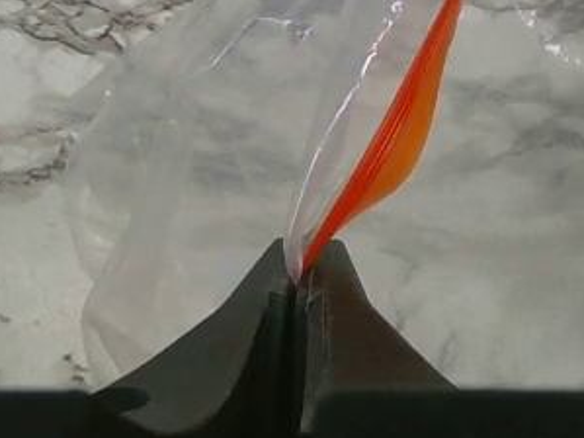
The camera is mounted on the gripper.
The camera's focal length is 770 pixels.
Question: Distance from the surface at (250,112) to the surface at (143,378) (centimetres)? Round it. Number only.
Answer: 28

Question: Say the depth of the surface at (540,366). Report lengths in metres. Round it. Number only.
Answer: 0.34

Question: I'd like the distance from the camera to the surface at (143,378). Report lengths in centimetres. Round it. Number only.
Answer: 9

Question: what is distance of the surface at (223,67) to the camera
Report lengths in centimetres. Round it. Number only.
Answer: 37

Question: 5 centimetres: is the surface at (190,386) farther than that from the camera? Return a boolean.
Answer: True

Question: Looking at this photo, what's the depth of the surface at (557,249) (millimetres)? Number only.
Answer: 352

